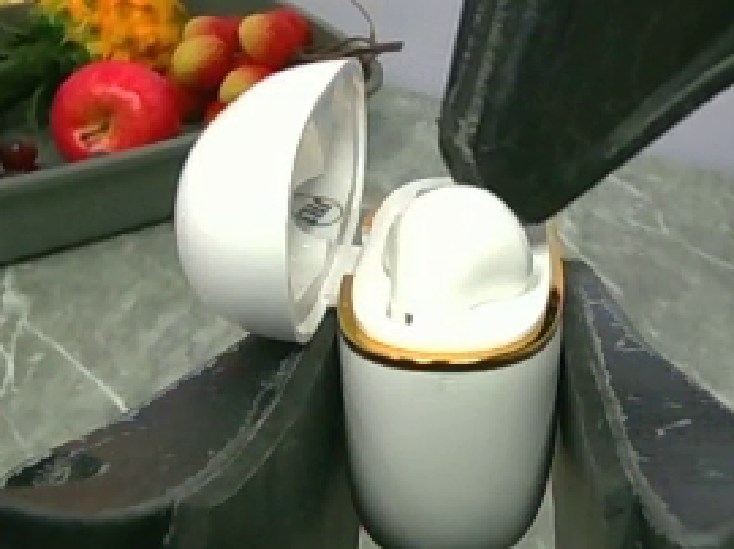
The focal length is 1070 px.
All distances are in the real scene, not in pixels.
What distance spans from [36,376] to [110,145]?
17.2 centimetres

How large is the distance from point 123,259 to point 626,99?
55.6 centimetres

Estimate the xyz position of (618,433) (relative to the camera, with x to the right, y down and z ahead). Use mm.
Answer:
(20, 13, 86)

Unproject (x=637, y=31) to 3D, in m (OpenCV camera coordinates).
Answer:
(0.029, -0.026, 0.112)

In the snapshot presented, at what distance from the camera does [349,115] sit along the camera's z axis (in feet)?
0.43

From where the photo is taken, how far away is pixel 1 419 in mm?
533

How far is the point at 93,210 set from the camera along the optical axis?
0.64 m

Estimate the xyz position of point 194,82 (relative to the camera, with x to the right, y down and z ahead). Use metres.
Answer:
(-0.115, -0.130, 0.730)

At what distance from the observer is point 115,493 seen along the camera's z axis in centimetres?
7.7

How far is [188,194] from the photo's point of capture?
0.339 feet

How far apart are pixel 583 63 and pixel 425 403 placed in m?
0.04

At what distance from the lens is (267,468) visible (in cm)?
8.6

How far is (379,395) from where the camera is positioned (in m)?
0.10

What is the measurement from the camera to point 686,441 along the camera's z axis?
0.08 metres

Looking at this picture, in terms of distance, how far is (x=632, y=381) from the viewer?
0.10 meters

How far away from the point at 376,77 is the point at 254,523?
0.68m

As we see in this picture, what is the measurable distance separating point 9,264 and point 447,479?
22.39 inches

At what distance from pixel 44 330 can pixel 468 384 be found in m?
0.52
